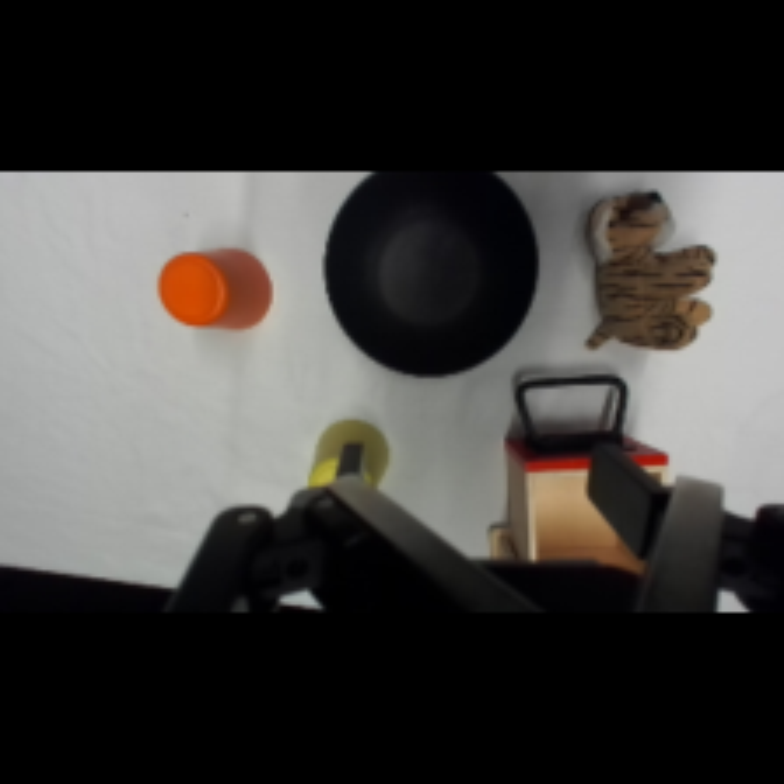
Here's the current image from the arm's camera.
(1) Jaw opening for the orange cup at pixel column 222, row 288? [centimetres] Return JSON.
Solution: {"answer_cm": 5.9}
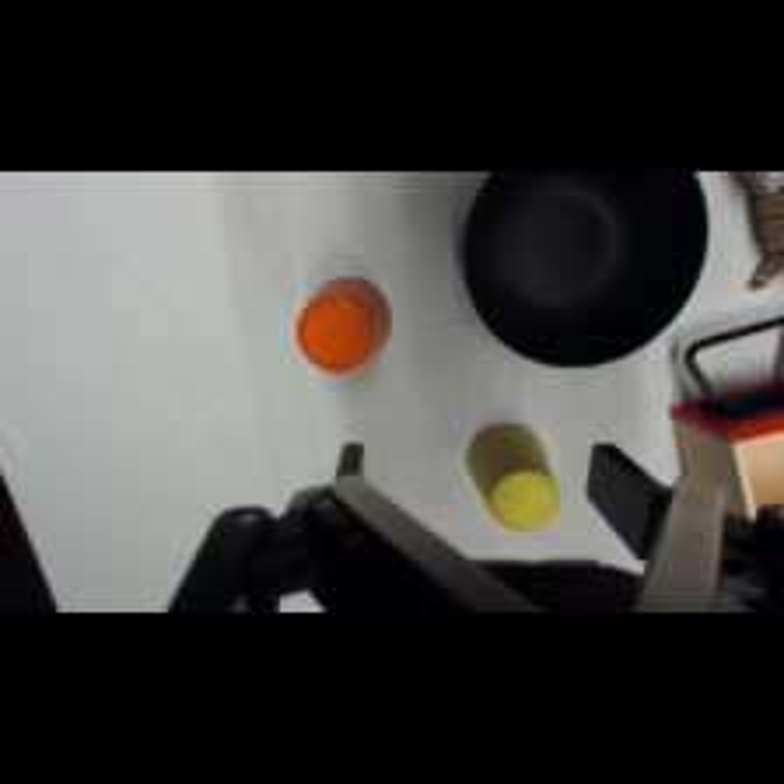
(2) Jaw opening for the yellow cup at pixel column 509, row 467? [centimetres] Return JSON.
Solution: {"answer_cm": 5.8}
